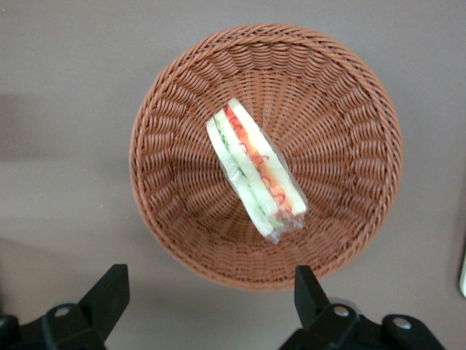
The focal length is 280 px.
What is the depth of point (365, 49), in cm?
32.3
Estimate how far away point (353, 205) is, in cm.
33.6
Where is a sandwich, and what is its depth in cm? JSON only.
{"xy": [255, 171], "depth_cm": 25.7}
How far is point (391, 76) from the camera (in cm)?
32.9
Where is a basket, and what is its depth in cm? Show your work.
Pixel: (350, 109)
Edge pixels: (129, 157), (402, 157)
Apparent size = 402 - 129 = 273 px
Actual size ≈ 28.8 cm
Distance from the camera = focal length × actual size / apparent size = 280 × 28.8 / 273 = 29.5 cm
